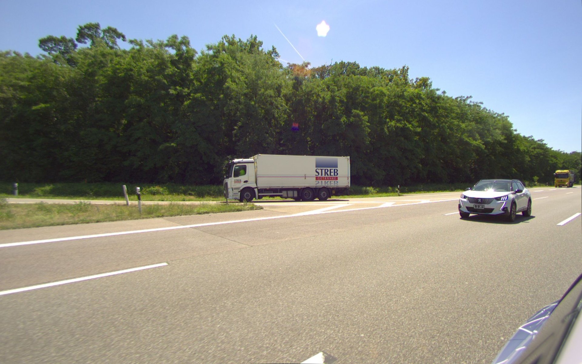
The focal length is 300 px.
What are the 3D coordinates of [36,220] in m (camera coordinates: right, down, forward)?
(-8.16, 1.31, 9.80)

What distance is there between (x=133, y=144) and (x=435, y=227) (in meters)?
29.7

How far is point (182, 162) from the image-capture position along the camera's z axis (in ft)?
111

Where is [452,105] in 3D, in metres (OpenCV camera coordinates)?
(28.27, -12.05, 51.59)

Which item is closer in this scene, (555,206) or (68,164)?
(555,206)

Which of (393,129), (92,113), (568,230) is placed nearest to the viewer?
(568,230)

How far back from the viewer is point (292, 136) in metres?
37.3

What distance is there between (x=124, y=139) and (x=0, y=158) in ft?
42.2

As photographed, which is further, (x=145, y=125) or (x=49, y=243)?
(x=145, y=125)

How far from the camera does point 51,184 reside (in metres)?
29.3

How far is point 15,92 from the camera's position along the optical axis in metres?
31.7

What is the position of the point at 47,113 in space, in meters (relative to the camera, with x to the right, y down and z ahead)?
(-26.35, -6.87, 33.02)

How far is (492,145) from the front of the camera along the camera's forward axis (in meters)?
60.4

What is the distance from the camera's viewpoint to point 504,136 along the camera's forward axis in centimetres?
5819

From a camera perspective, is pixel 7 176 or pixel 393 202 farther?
pixel 7 176

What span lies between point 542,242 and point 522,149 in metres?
81.3

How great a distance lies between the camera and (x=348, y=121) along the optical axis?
3513 cm

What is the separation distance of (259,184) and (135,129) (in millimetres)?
21794

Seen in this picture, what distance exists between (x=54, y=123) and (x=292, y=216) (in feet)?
120

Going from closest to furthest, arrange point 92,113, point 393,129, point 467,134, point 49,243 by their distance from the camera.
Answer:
point 49,243, point 92,113, point 393,129, point 467,134

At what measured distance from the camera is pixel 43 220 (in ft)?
32.2

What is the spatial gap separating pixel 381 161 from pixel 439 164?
44.4ft

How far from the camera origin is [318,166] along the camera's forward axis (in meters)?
22.8
